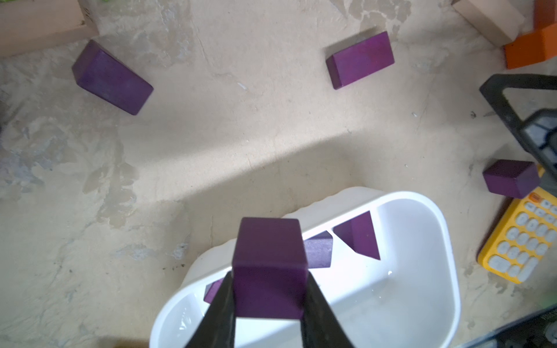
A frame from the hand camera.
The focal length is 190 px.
the white glossy storage bin at (421, 271) distance to camera ... 0.196 m
est. distance pixel (262, 168) to the small dark purple cube at (268, 247) ... 0.116 m
pixel (430, 316)–pixel (62, 97) distance ... 0.378 m
distance pixel (84, 114) to the white glossy storage bin at (421, 271) ... 0.340 m
pixel (430, 316) depth (from camera) ... 0.189 m
the small dark purple cube at (268, 247) z distance from camera ... 0.080 m
measured depth of pixel (62, 97) ... 0.159 m
depth at pixel (39, 157) ... 0.163 m
